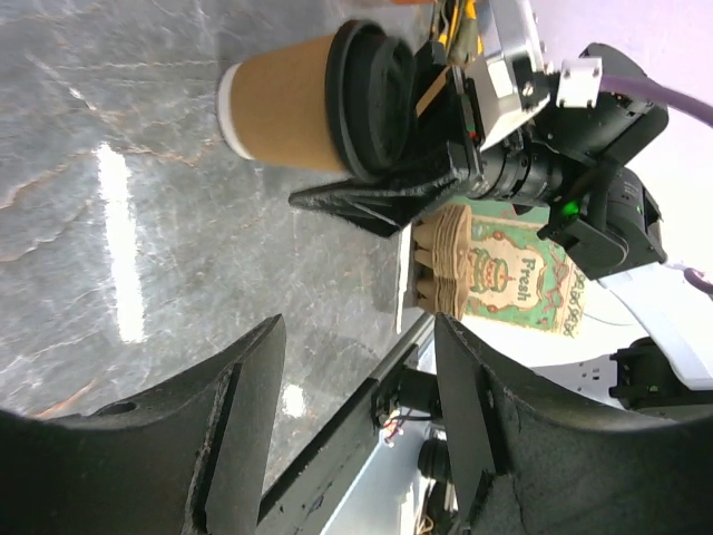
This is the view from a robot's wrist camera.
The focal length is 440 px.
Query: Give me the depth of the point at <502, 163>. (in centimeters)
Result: approx. 30 centimeters
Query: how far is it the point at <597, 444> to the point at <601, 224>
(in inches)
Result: approx. 12 inches
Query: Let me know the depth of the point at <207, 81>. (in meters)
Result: approx. 0.26 meters
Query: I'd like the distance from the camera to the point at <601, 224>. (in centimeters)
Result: approx. 30 centimeters
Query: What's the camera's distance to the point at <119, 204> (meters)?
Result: approx. 0.22 meters
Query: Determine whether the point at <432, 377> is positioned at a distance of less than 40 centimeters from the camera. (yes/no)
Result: no
